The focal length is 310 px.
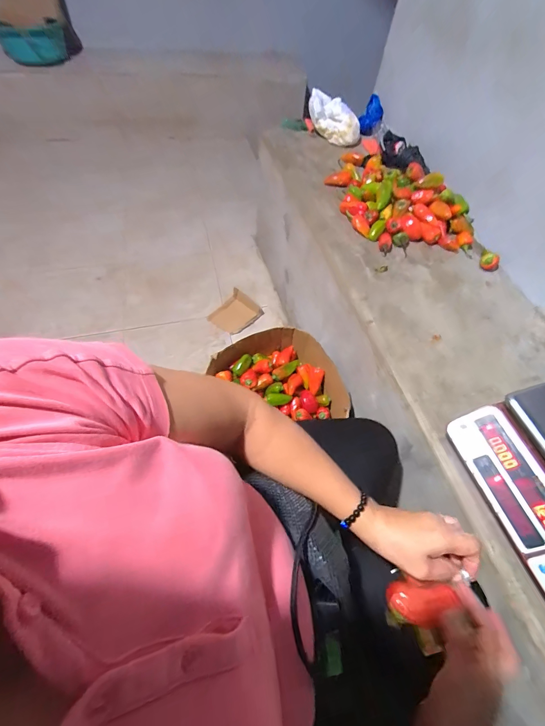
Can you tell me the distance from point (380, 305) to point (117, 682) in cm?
73.0

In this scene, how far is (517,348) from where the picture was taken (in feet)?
2.316

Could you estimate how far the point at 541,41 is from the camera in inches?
29.65

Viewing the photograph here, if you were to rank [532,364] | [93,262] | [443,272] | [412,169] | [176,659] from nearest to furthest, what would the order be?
[176,659] → [532,364] → [443,272] → [412,169] → [93,262]

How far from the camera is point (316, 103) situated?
3.452 ft

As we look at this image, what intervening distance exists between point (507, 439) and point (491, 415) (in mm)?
43

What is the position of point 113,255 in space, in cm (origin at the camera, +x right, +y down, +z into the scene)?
(-71.2, -48.2, 140.2)

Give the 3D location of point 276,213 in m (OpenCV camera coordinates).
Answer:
(0.016, -0.600, 1.250)

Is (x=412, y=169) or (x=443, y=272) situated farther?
(x=412, y=169)

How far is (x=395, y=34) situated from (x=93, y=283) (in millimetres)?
1388

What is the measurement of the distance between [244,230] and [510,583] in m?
1.449

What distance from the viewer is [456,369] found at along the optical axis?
2.207ft

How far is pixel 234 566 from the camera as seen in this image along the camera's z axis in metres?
0.209

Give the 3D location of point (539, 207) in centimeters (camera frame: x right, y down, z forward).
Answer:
(65.6, -38.4, 76.8)

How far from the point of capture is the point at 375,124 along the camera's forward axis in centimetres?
113.2

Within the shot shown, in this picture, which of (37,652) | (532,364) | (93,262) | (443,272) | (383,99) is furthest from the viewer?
(93,262)

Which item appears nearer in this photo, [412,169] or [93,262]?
[412,169]

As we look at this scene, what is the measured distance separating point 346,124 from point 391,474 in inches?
42.99

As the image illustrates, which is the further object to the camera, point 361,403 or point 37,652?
point 361,403

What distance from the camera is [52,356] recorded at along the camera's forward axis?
19.5 cm

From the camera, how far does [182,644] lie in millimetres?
165

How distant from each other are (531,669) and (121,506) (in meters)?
0.645

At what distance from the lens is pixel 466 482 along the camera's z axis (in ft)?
1.725
